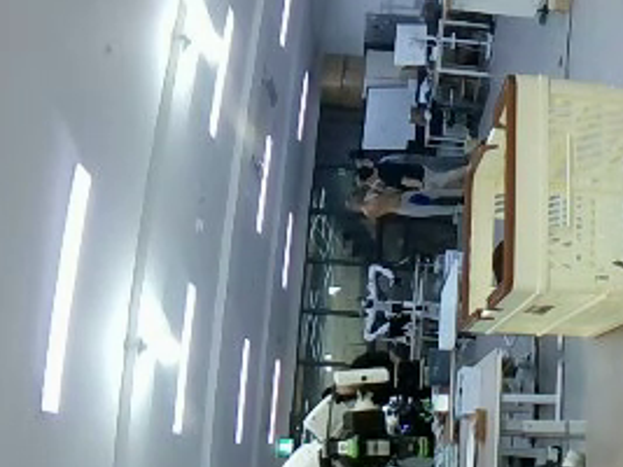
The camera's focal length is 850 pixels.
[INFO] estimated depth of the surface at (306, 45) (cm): 522.3
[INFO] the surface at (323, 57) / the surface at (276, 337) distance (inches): 70.0
